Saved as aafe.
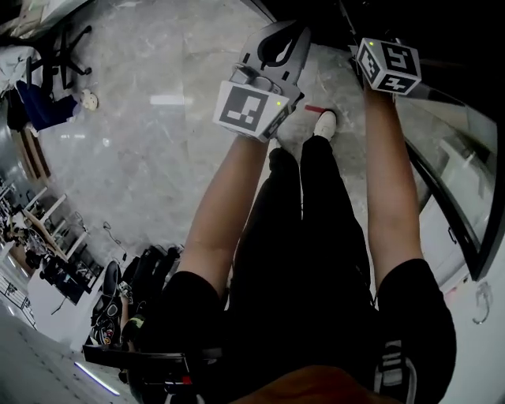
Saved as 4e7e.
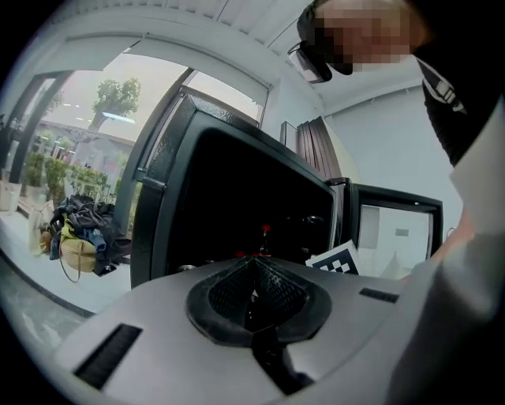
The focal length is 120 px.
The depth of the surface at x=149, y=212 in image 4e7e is 8.5 centimetres.
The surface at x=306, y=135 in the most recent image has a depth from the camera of 87.2 centimetres.
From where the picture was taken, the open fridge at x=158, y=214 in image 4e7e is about 9.0 centimetres away.
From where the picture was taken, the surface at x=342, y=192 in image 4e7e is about 26.2 centimetres away.
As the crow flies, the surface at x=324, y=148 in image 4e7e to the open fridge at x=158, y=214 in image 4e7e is 91.5 centimetres.
